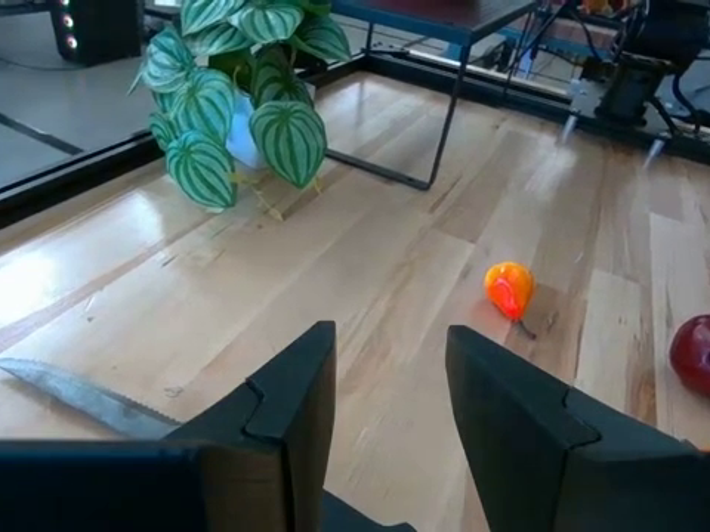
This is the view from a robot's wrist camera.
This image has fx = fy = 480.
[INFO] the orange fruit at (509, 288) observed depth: 12.0 inches
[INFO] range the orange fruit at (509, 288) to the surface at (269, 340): 6.0 inches
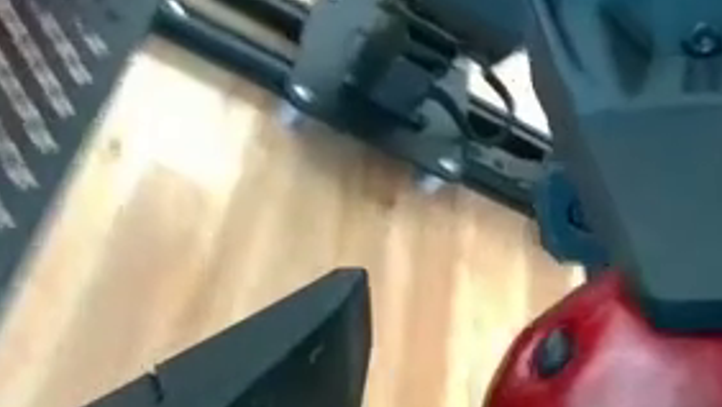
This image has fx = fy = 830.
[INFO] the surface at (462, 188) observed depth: 23.3 inches
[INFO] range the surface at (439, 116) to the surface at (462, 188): 2.1 inches
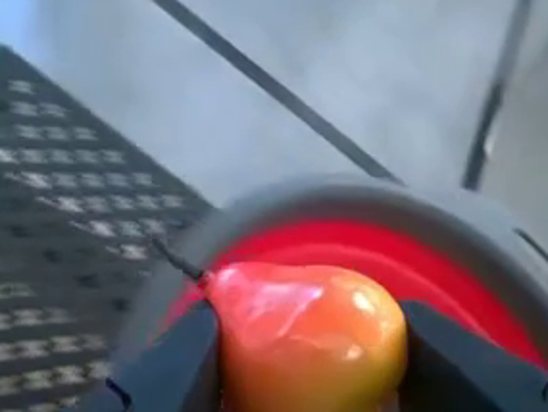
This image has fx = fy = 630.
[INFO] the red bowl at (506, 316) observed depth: 9.5 inches
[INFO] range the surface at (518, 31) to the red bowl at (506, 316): 126.1 inches
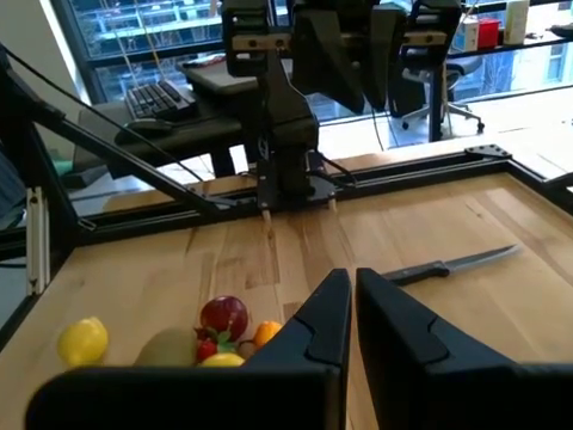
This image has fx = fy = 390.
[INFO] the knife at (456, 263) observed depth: 17.4 inches
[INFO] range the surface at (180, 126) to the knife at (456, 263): 27.0 inches
